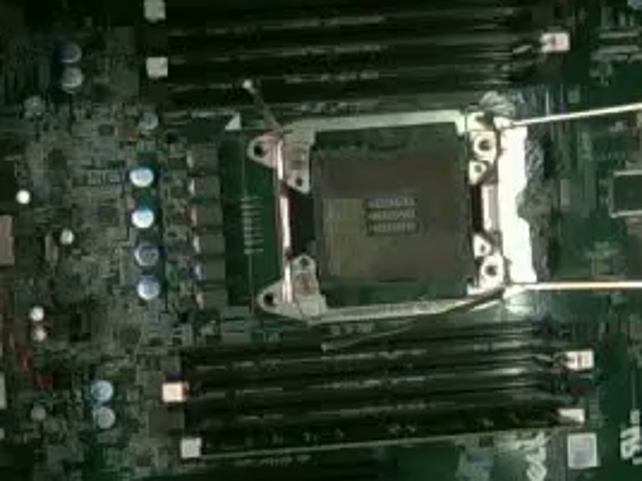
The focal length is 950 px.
1. is the surface at column 68, row 173 closer than 20 cm to the camera
no
2. is the surface at column 353, row 180 closer than 60 cm to the camera
yes
3. is the surface at column 147, row 180 closer than 70 cm to the camera
yes
4. is the surface at column 600, row 453 closer than 20 cm to the camera
no
5. is the surface at column 137, row 195 closer than 80 cm to the camera
yes
6. is the surface at column 470, row 362 closer than 20 cm to the camera
no
